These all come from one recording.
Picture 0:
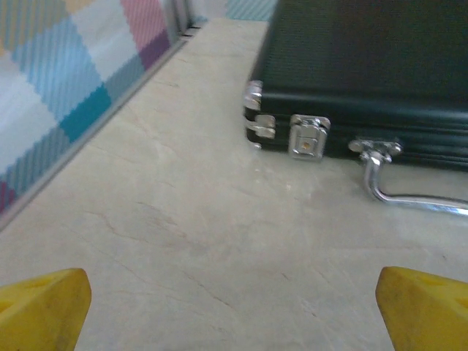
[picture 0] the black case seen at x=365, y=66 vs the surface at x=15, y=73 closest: The black case seen at x=365, y=66
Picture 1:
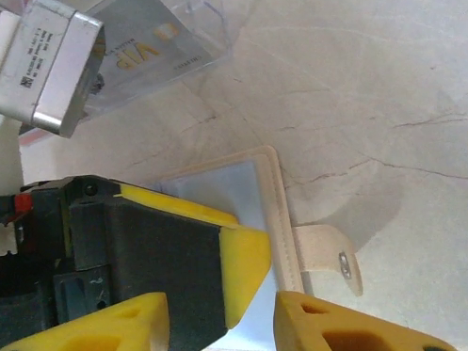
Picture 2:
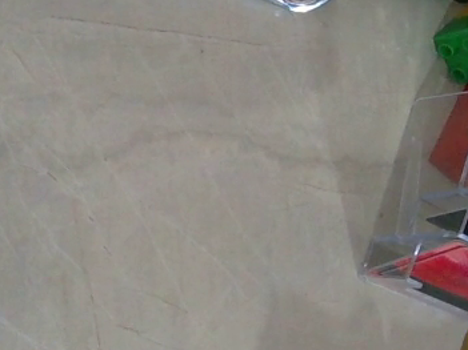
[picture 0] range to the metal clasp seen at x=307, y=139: 217 mm
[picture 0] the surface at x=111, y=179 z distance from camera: 256 mm
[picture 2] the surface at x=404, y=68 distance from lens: 290 mm
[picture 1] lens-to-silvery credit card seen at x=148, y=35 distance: 180 mm
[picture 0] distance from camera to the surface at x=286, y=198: 224 mm
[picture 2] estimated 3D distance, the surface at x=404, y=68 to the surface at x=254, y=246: 129 mm
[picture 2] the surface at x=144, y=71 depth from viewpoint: 226 mm
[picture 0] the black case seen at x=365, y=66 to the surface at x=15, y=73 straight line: 325 mm
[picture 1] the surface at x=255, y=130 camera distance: 188 mm
